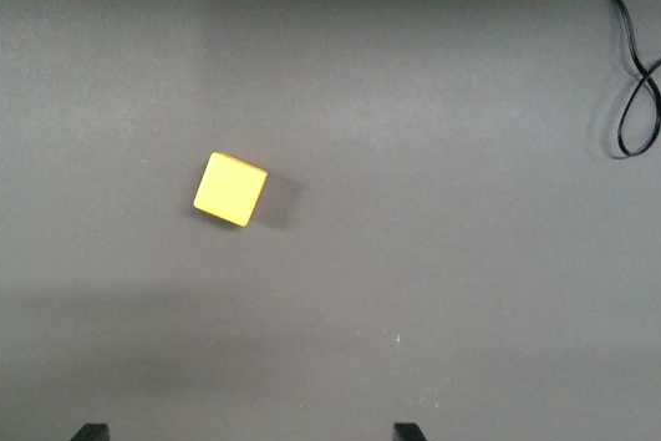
Question: Estimate the small bright yellow cube block's real width, not how big it looks in the image. Tell me briefly.
Answer: 5 cm wide.

Question: What's the depth of the small bright yellow cube block in this frame? Tell me briefly.
Answer: The camera is 42 cm from the small bright yellow cube block.

